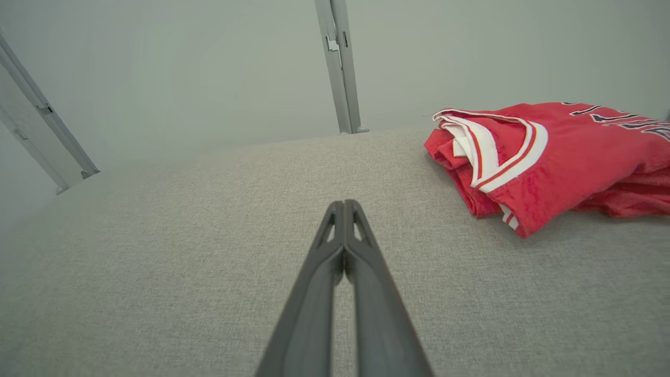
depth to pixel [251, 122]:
31 inches
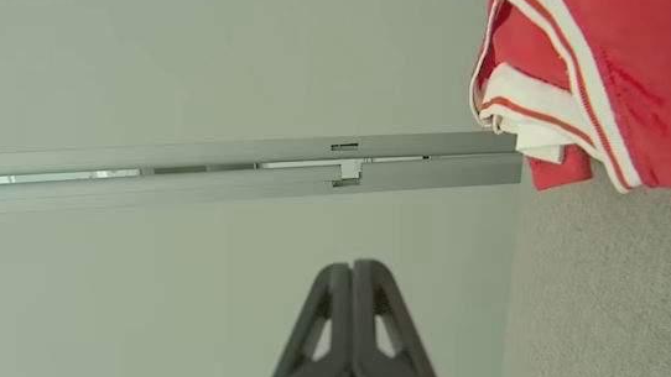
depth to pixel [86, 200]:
19 inches
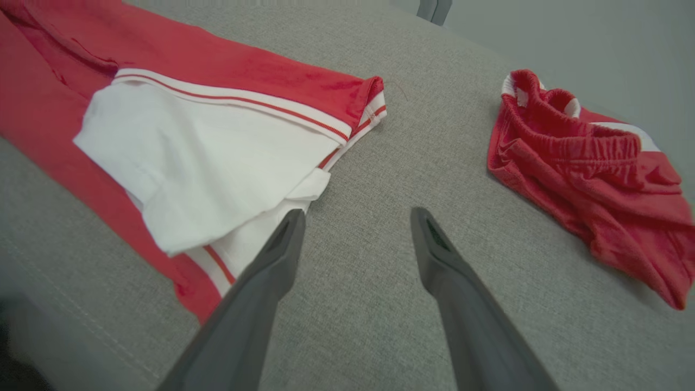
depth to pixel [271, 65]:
8 inches
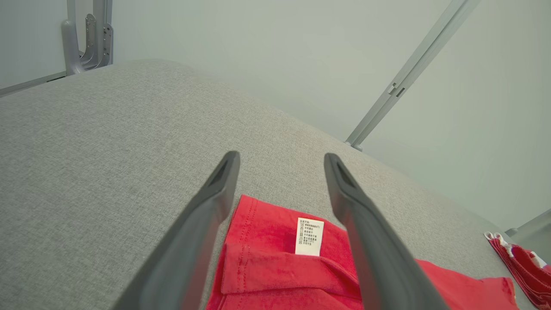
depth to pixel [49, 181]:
7 inches
